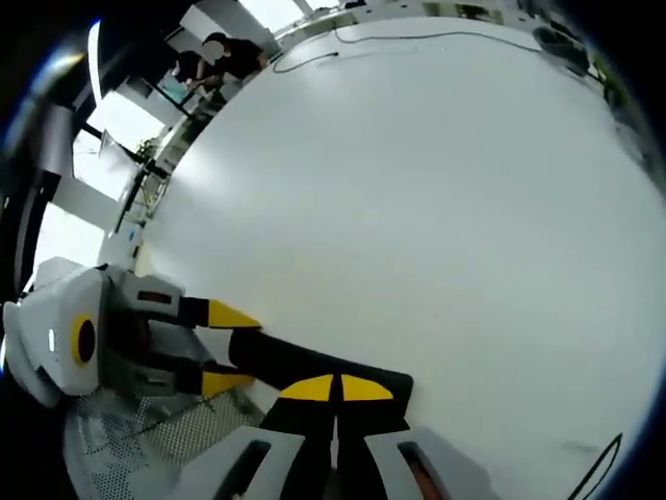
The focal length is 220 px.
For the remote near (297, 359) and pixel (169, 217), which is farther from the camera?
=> pixel (169, 217)
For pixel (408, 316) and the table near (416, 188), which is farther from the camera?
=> the table near (416, 188)
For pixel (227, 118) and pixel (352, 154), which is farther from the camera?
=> pixel (227, 118)
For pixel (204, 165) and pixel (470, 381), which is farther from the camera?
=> pixel (204, 165)
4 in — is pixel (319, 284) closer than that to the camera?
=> no
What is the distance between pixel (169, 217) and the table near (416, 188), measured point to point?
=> approx. 20.1 in
